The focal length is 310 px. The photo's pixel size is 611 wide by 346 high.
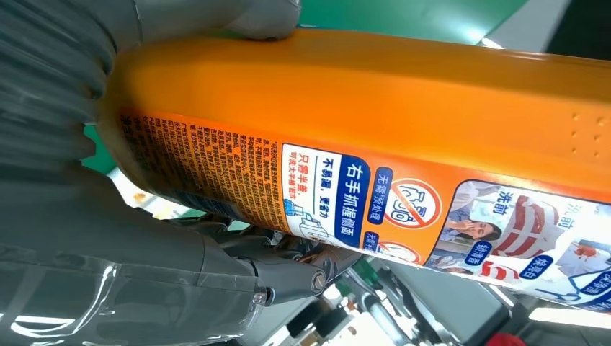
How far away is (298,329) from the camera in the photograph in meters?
2.05

